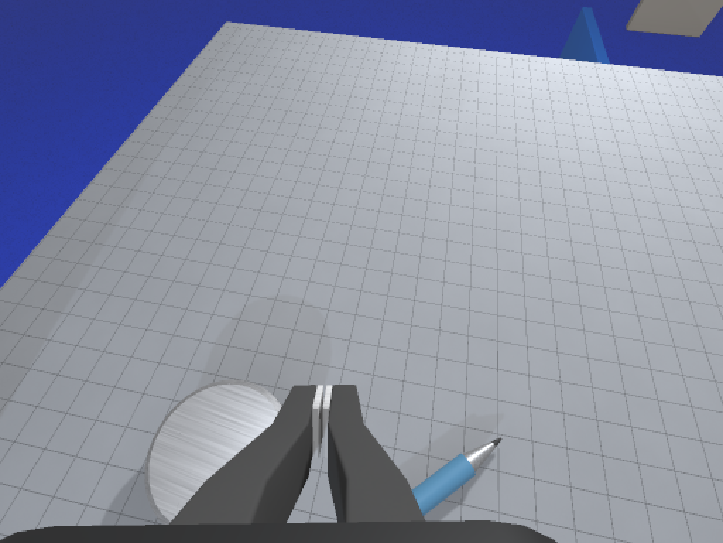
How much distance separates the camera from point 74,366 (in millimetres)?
270

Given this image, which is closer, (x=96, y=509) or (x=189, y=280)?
(x=96, y=509)

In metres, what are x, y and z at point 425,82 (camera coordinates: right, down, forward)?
(0.086, -0.252, 0.478)

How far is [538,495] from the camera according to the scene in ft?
0.753

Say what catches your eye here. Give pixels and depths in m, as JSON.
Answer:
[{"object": "can", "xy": [204, 440], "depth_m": 0.212}, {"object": "marker", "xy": [451, 477], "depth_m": 0.221}]

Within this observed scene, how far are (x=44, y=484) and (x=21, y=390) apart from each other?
0.073m

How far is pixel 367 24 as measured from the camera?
2.258 metres

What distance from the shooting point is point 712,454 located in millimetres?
243

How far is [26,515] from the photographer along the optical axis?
22.1cm

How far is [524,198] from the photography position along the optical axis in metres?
0.368

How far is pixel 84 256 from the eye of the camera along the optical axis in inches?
12.73

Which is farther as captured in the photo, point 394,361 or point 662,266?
point 662,266

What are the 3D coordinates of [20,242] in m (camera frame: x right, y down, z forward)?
(-1.265, -0.107, 1.327)

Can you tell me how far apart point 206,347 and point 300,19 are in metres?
2.627

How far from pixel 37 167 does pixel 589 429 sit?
2.094 m

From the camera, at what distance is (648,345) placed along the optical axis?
284 millimetres

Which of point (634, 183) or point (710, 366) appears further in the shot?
point (634, 183)

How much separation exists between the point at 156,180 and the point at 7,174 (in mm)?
1743
